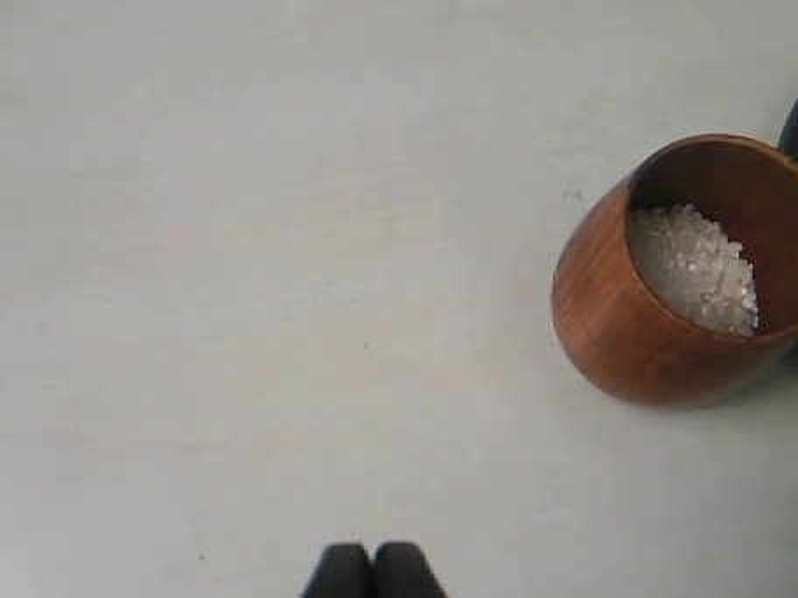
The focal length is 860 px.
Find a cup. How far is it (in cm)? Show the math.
Position in the image: (650, 357)
Edges: (614, 186), (775, 359)
Apparent size = √((775 − 614)² + (359 − 186)²) = 236 px
True size ≈ 6.8 cm
Depth = focal length × true size / apparent size = 860 × 6.8 / 236 = 24.8 cm
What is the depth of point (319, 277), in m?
0.32
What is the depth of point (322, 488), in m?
0.30
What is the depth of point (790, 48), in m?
0.37
